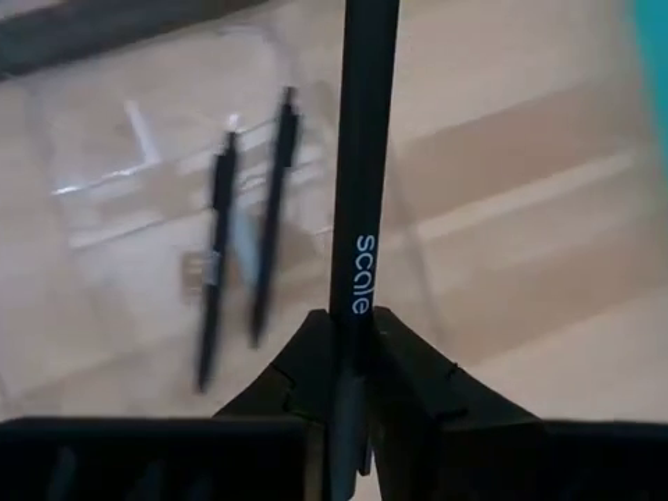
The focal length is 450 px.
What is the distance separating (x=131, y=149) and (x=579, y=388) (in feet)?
1.042

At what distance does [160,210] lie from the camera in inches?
9.72

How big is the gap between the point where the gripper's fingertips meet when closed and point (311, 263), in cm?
15.6

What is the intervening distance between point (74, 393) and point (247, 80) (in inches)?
7.94

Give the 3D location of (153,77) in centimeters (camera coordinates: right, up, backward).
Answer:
(-10.0, 9.6, -24.4)

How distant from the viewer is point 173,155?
247mm

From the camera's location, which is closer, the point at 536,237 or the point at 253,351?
the point at 253,351

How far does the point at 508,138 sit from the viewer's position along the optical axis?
287 millimetres

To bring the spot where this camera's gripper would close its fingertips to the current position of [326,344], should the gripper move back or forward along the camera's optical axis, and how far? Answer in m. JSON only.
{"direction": "back", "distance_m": 0.025}

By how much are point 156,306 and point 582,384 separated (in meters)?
0.276

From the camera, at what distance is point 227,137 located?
252 millimetres

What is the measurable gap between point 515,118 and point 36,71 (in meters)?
0.279

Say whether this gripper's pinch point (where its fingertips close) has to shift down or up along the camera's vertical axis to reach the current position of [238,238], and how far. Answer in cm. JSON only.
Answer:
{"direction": "up", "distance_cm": 2.7}

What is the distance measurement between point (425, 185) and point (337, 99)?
0.074 m

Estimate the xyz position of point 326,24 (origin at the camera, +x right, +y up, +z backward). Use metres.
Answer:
(-0.005, 0.131, -0.262)

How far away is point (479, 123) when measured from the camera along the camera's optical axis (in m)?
0.283

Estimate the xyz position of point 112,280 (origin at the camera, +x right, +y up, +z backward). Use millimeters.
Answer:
(-124, -17, -244)

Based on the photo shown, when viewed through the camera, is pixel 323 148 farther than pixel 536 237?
No

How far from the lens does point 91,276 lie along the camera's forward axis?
0.792 feet

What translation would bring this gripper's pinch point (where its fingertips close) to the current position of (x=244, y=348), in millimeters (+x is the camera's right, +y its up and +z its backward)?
(-56, -37, -148)

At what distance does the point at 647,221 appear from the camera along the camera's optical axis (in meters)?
0.309

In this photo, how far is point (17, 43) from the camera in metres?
0.226

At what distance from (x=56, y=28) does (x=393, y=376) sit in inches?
10.26

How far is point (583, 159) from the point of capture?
0.977 feet

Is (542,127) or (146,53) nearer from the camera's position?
(146,53)
